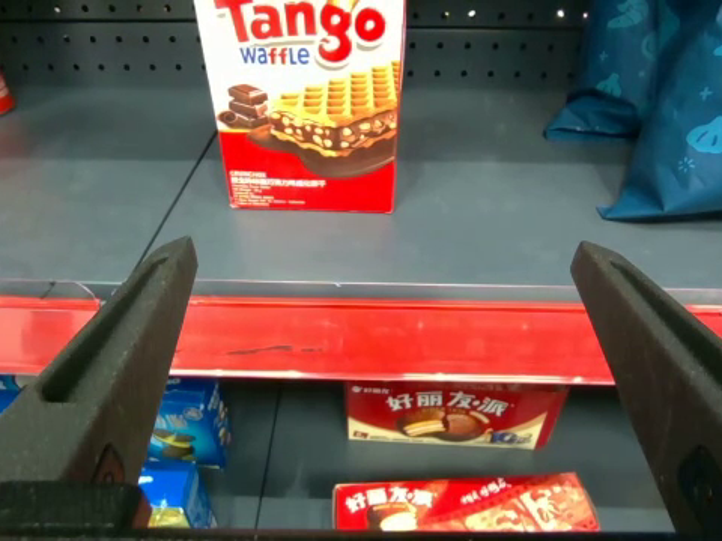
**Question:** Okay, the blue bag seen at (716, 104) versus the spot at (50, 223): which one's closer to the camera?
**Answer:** The nearer one is the blue bag seen at (716, 104).

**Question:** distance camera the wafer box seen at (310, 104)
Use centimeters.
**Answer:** Around 27.3 cm.

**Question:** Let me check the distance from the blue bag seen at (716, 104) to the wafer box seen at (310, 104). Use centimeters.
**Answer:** 22.0 cm or so.

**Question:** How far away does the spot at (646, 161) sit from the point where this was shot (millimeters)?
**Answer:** It's roughly 295 mm from the lens.

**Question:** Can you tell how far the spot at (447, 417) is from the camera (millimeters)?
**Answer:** The spot at (447, 417) sits about 630 mm away.

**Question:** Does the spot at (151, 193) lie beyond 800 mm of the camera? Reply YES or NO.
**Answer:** NO

